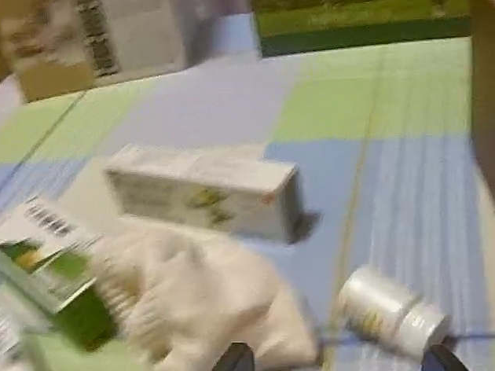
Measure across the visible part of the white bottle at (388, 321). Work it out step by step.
Physical size ≈ 3.0 cm
Edge pixels: (375, 344), (408, 289)
Size in pixels = √((408 − 375)² + (344 − 289)²) = 64 px
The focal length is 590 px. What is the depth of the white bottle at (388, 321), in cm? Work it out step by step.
Depth = focal length × physical size / size in pixels = 590 × 3.0 / 64 = 27.7 cm
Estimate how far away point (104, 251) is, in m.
0.263
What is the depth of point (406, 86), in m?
0.462
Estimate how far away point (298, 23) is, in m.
0.513
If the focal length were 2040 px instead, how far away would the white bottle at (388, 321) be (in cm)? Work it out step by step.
Depth = focal length × physical size / size in pixels = 2040 × 3.0 / 64 = 95.6 cm
